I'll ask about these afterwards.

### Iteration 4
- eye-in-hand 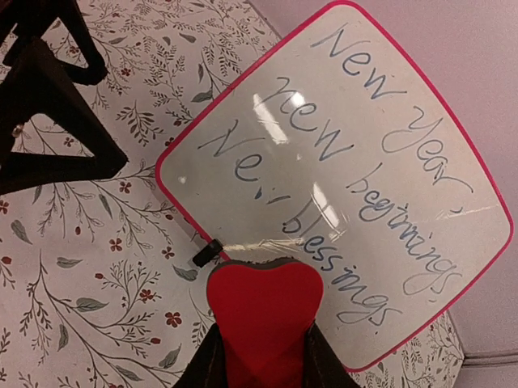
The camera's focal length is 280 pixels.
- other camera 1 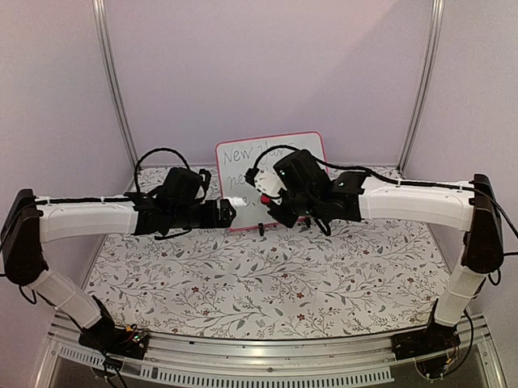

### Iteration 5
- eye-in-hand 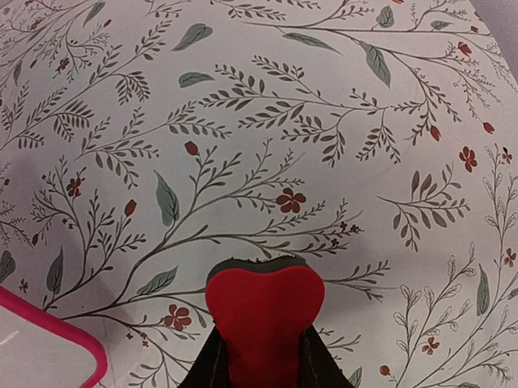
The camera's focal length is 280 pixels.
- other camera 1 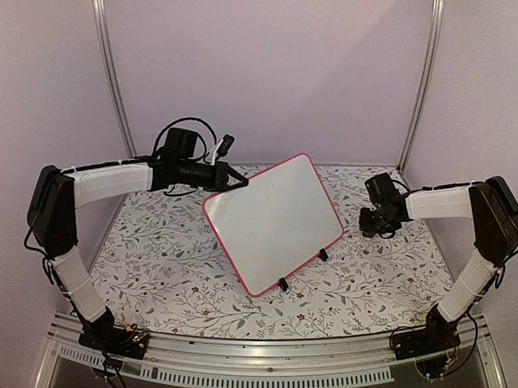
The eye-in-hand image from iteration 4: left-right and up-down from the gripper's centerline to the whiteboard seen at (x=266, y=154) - right by 5 millimeters, up by 11 millimeters
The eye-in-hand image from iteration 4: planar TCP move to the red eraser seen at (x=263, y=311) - left by 0 millimeters, up by 18 millimeters
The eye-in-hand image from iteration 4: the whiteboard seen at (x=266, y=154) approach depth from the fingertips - 181 millimeters
